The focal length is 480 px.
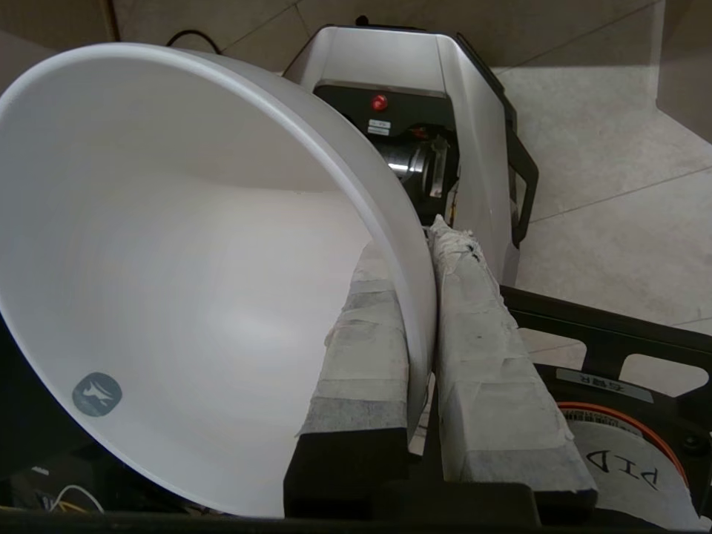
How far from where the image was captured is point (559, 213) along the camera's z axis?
1.047m

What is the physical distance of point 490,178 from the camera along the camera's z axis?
0.842 metres

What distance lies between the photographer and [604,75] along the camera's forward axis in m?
0.911

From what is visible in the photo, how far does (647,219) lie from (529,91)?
370 mm

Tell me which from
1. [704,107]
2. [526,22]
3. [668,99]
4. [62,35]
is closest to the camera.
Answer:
[704,107]

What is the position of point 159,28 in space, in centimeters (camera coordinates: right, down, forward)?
(-49.9, -60.9, 123.4)

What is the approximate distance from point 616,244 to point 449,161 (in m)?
0.442

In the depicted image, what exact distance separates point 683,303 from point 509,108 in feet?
2.045

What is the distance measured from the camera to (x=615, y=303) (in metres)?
1.071

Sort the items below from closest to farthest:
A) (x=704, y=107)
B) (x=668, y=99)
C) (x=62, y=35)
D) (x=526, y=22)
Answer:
(x=704, y=107)
(x=668, y=99)
(x=526, y=22)
(x=62, y=35)

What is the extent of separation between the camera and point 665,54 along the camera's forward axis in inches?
31.85

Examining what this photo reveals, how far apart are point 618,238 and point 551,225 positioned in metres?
0.145

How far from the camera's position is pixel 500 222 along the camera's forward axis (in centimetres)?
86.5

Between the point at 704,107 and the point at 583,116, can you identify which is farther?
the point at 583,116

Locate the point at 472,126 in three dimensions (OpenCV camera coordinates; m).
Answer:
(0.204, -0.244, 0.816)

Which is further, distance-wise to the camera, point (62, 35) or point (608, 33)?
point (62, 35)

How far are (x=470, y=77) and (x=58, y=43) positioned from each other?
0.977 metres

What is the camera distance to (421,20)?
99.6 cm

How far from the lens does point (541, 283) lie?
1121mm

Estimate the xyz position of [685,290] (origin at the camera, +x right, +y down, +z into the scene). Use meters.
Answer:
(0.728, 0.051, 1.009)

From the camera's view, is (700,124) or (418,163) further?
(418,163)

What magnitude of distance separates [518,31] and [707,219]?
549mm

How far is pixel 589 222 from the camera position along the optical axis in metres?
1.030
